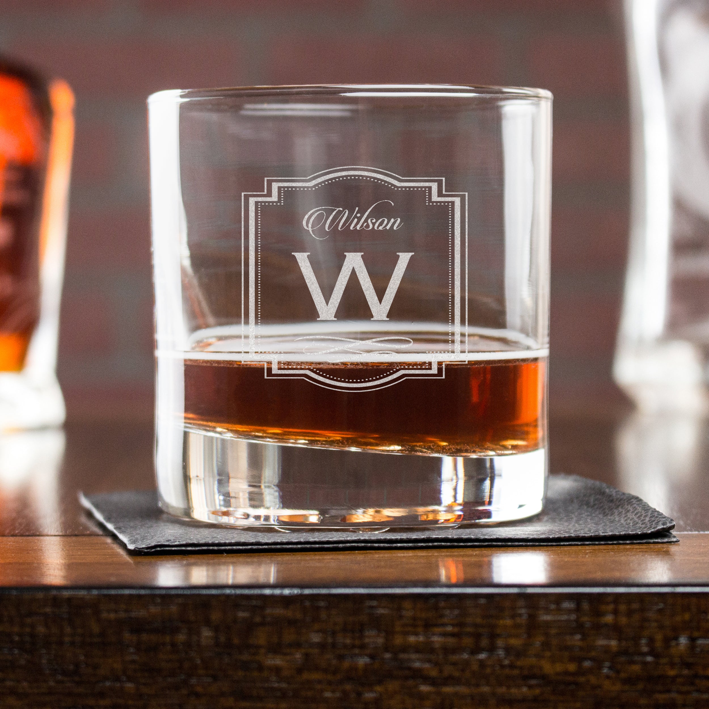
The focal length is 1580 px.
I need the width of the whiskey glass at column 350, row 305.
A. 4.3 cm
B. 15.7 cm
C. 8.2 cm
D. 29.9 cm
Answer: C
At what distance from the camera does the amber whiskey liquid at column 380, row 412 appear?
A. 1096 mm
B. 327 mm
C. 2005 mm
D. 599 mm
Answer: B
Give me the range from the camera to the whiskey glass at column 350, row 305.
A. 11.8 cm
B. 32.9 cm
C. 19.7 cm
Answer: B
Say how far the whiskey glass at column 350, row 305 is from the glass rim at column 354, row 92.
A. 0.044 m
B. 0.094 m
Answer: A
